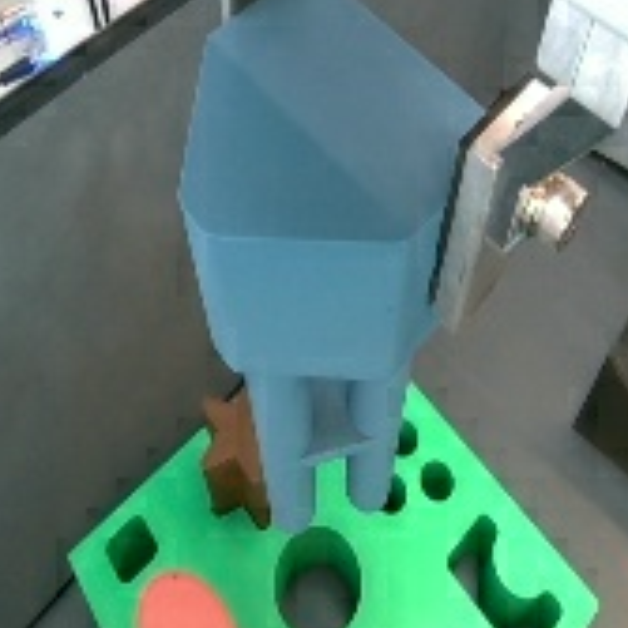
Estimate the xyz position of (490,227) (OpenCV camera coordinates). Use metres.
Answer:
(0.036, -0.013, 0.121)

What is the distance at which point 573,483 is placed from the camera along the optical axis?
1.425 ft

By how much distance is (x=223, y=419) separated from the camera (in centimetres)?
35.0

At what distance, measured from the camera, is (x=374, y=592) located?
1.157ft

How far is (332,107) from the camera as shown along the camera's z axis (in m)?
0.14

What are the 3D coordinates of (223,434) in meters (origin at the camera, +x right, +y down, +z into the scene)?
(-0.053, 0.053, 0.345)

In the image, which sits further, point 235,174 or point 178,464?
point 178,464

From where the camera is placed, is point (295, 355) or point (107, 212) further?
point (107, 212)

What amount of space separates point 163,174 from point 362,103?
32.1cm

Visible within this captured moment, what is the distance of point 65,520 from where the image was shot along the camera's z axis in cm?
40.3

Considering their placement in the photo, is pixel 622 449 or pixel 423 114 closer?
pixel 423 114

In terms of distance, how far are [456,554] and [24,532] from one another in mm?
283

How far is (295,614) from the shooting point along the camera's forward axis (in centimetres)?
39.0

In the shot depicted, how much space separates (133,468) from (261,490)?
0.442 ft

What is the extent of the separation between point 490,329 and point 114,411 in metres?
0.30

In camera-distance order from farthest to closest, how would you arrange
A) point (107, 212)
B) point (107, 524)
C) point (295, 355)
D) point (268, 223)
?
point (107, 212) > point (107, 524) > point (295, 355) > point (268, 223)

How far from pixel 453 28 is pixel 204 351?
352 millimetres

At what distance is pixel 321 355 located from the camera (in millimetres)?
151

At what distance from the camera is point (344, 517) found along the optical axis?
374mm

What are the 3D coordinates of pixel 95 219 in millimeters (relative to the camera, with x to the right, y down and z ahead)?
(-152, -49, 410)

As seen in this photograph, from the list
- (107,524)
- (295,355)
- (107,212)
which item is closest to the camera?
(295,355)

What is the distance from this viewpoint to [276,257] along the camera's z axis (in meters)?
0.13

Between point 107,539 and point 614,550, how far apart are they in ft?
1.13
